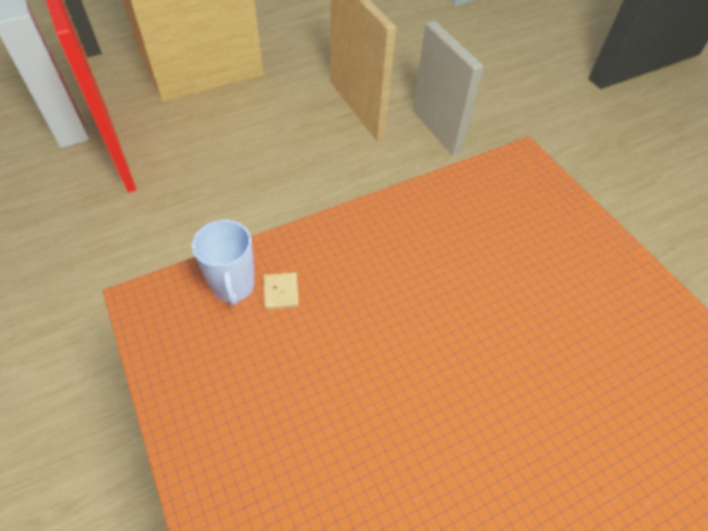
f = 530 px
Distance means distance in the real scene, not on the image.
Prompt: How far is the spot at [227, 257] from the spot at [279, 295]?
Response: 13 cm

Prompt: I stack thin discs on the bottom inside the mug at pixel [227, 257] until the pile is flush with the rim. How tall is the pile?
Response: 13 cm

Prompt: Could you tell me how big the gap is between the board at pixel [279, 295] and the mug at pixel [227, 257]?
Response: 2 cm

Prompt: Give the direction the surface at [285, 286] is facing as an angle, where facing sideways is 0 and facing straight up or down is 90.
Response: 88 deg

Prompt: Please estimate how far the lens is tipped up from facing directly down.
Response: 36 deg

